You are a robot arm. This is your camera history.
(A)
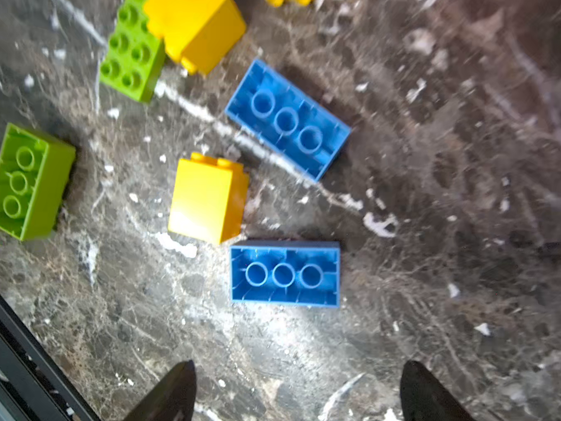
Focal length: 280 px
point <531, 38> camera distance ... 145 millimeters.
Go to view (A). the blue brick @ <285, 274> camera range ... 165 millimeters.
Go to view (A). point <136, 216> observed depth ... 200 millimeters.
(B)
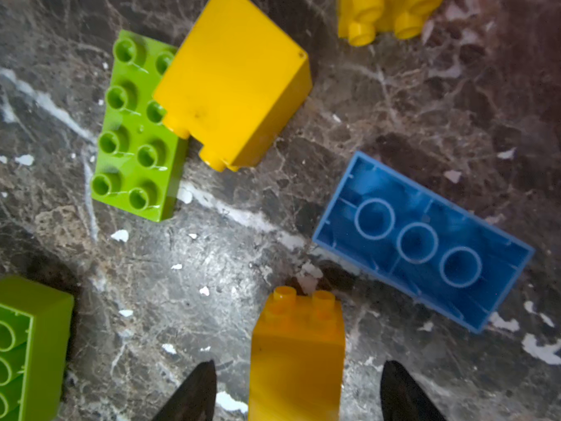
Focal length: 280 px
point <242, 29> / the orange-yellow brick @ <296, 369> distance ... 101 millimeters.
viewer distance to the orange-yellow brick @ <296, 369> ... 92 millimeters.
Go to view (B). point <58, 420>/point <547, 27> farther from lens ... Point <58, 420>.
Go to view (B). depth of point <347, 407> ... 125 millimeters.
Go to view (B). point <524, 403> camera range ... 111 millimeters.
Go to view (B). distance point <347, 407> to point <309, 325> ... 60 millimeters.
